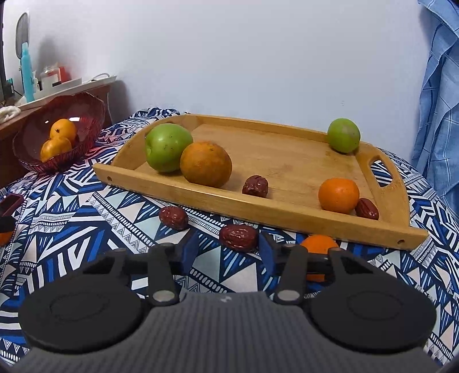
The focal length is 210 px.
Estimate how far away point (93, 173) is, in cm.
27.3
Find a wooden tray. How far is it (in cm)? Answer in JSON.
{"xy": [287, 212], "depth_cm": 16.9}
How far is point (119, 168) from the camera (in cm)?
22.3
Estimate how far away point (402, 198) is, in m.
0.173
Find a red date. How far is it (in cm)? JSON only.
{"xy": [239, 237], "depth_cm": 15.6}
